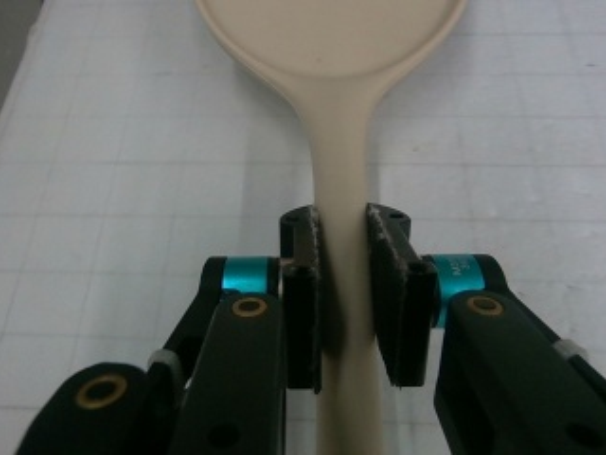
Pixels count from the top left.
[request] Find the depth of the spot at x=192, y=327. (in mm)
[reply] 72 millimeters
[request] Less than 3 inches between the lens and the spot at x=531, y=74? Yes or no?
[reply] No
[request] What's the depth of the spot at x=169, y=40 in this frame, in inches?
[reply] 6.5 inches
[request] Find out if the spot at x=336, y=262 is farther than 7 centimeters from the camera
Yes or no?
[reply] Yes
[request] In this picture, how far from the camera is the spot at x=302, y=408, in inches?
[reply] 4.1 inches
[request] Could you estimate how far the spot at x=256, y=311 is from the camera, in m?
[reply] 0.067 meters
